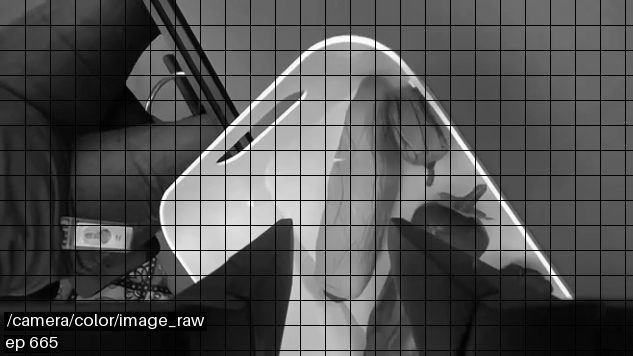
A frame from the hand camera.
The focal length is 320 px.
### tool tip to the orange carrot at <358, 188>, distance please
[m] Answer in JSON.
{"result_m": 0.061}

